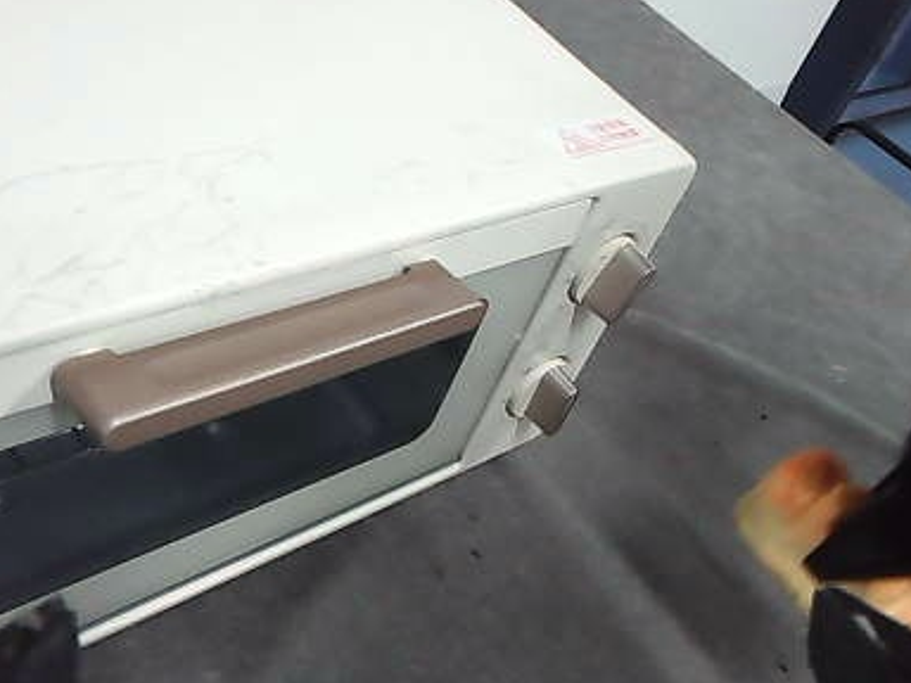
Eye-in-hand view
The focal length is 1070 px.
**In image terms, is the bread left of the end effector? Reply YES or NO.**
NO.

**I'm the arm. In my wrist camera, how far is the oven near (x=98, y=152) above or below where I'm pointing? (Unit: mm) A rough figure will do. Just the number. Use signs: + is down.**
-18

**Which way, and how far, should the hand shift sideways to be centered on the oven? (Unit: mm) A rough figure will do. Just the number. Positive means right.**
-105

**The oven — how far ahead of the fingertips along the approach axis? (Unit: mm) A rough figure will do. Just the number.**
218

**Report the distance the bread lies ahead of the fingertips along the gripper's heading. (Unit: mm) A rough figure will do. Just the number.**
296

